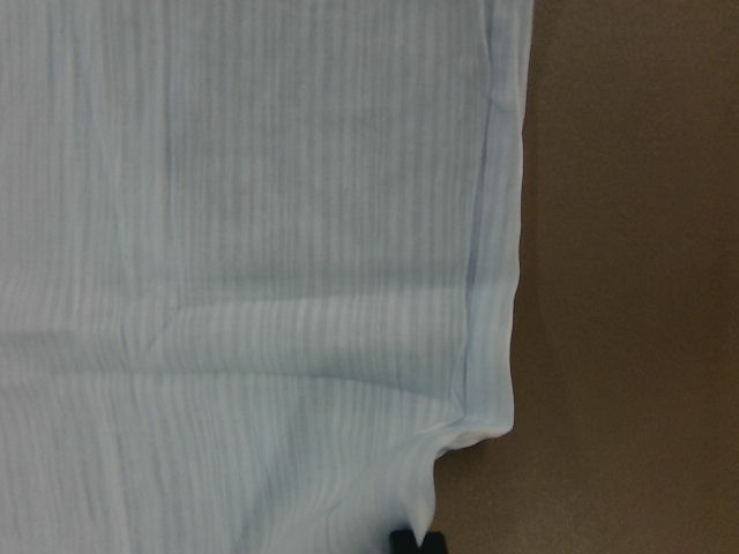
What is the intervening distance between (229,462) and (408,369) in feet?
0.26

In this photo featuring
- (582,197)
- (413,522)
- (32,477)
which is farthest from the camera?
(32,477)

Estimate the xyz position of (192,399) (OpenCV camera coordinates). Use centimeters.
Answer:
(-7.0, 4.9, 20.9)

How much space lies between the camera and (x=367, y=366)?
201mm

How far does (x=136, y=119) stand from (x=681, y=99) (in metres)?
0.20

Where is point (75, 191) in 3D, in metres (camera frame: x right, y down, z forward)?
(-0.113, -0.032, 0.205)

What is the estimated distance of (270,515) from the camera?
0.21 m

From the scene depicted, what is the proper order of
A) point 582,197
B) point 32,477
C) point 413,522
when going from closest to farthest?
point 413,522
point 582,197
point 32,477

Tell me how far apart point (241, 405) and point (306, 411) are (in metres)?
0.03

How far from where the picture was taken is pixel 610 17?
183 millimetres

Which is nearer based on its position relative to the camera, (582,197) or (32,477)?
(582,197)

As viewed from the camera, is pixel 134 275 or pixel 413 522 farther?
pixel 134 275

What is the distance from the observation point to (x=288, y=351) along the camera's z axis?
20.3 cm

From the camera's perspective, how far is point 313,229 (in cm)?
19.8

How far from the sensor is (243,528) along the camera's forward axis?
0.21 m

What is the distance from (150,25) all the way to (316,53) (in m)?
0.06

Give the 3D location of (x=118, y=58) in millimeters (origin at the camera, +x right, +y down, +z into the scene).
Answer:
(-94, -81, 198)

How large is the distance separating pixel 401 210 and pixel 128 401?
0.428 feet

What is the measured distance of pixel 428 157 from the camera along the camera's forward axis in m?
0.19

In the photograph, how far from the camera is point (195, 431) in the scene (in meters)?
0.21

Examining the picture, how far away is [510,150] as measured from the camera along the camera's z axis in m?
0.19

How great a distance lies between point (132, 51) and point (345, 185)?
0.09 meters

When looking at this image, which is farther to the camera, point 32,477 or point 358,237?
point 32,477
